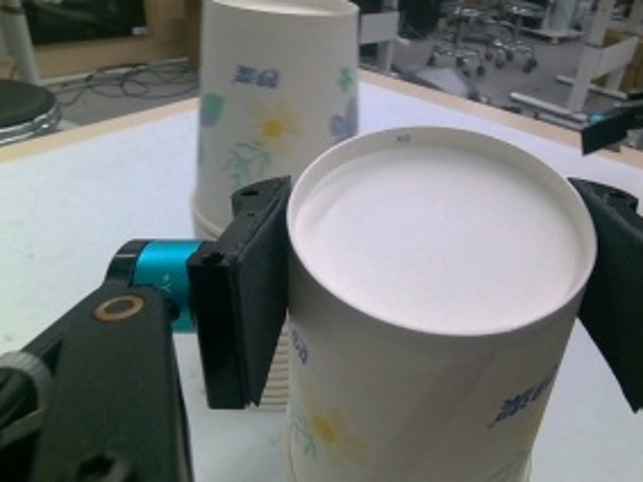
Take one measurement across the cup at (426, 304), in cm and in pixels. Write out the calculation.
Real span ≈ 5.1 cm
Edges: (289, 304), (578, 304)
Span in pixels = 578 - 289 = 289 px
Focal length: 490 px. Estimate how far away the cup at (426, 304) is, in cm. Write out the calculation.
Distance = focal length × real span / span in pixels = 490 × 5.1 / 289 = 8.6 cm
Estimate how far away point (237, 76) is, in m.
0.160
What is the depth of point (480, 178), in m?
0.109
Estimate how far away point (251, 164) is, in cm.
17.2
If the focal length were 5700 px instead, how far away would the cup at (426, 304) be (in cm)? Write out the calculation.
Distance = focal length × real span / span in pixels = 5700 × 5.1 / 289 = 100.6 cm
